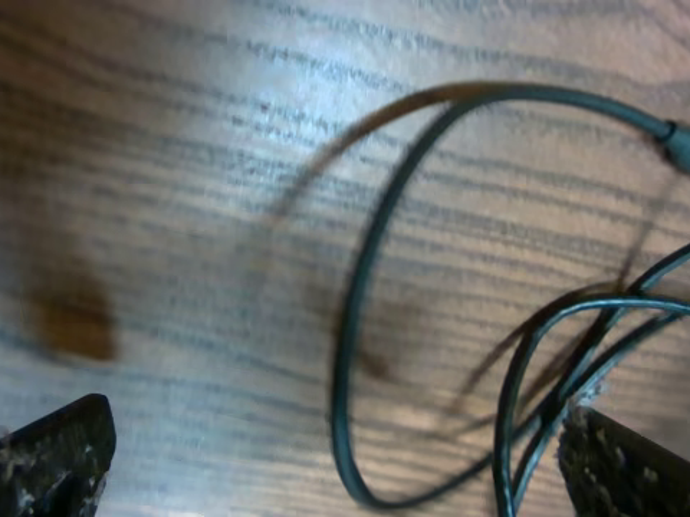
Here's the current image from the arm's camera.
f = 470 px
Could you work out the distance between the spot at pixel (255, 201) and the spot at pixel (538, 82)? I need it in cm. Roughly is fine.
8 cm

Tell me how far it is between the spot at pixel (354, 55) and the spot at pixel (262, 308). I need it in cm. Roughly is fine.
6 cm

The spot at pixel (262, 308) vs the spot at pixel (61, 453): how much deeper into the scene is the first? I need it in cm. Roughly is fine.
4 cm

Compute the depth of the spot at pixel (255, 201) in camera coordinates. I need it in cm. Roughly is fine.
11 cm

distance camera the spot at pixel (354, 55)
I need it in cm. Roughly is fine.
10 cm

Can you measure the spot at pixel (416, 63) to the spot at pixel (61, 453)? I need it in cm. Roughly is fine.
11 cm

